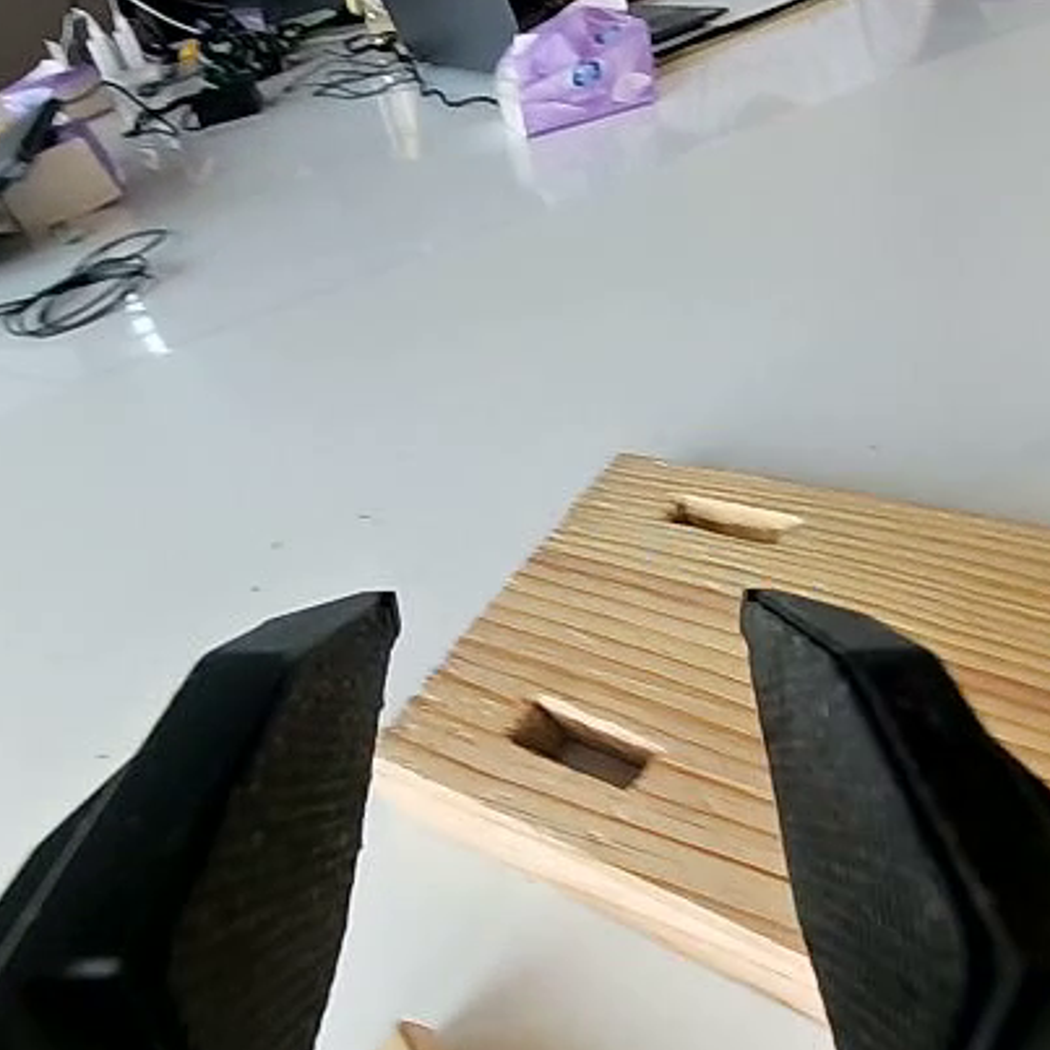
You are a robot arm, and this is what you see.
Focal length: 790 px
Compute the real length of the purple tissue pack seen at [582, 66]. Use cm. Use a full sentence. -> Measured along its longest side, the purple tissue pack seen at [582, 66] is about 12.8 cm.
